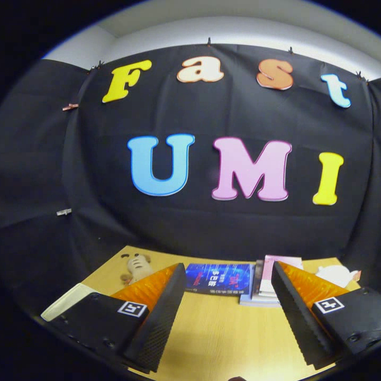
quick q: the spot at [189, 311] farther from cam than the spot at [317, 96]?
No

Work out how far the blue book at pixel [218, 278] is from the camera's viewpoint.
0.551 metres

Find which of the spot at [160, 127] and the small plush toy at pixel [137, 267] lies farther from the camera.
The spot at [160, 127]

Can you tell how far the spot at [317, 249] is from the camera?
0.708 metres

